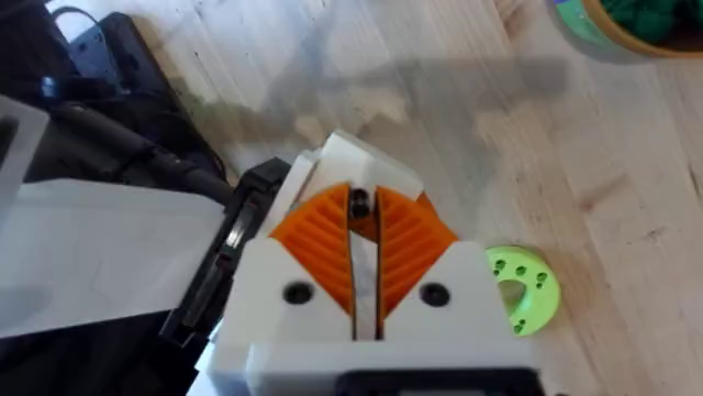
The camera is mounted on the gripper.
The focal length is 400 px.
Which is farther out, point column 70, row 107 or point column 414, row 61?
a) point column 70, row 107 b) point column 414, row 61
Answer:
b
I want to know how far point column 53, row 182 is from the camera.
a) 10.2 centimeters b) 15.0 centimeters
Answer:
b
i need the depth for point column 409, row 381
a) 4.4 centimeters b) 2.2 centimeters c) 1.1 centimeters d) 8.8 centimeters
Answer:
d
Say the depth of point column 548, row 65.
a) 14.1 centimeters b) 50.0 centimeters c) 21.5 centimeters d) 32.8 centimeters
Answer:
d
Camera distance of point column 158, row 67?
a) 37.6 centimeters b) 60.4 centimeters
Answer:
a
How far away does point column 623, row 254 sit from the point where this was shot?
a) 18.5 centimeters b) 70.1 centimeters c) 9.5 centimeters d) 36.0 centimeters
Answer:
d
